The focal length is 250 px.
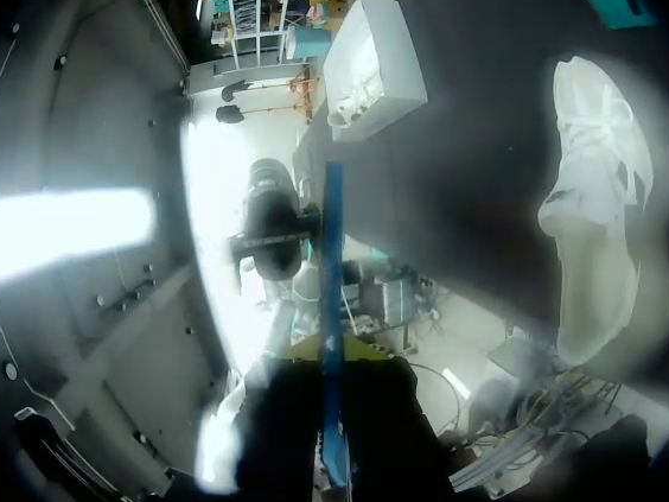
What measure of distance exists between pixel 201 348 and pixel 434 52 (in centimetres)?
543.1

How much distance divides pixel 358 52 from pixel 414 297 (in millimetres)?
1885

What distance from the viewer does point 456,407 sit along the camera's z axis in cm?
160.0

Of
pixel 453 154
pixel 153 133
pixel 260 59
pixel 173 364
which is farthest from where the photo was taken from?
pixel 260 59

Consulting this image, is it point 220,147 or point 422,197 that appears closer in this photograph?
point 422,197

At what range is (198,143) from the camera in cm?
392.8

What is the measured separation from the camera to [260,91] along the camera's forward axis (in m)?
4.044

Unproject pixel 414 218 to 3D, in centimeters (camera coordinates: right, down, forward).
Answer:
(19.0, -7.6, 57.3)

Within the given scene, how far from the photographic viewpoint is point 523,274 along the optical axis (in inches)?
11.34

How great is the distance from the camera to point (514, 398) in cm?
72.6

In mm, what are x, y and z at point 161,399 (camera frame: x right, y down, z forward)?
(-2366, 2069, 2387)

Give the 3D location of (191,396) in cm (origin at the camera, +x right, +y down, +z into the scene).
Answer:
(-244.4, 253.1, 325.8)

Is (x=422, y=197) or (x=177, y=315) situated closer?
(x=422, y=197)

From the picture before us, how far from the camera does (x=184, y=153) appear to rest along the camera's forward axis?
3881 mm

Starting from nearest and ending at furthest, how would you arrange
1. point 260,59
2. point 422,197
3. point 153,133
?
point 422,197, point 153,133, point 260,59

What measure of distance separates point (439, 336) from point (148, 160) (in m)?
4.962

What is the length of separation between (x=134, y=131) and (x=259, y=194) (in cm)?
427.1

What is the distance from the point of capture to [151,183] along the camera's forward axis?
346.9cm

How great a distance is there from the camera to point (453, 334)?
63.64 inches

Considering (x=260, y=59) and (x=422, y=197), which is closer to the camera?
(x=422, y=197)

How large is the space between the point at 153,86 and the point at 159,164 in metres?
1.550

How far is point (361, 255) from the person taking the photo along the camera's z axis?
2.767 m

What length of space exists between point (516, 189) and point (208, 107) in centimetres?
526.7
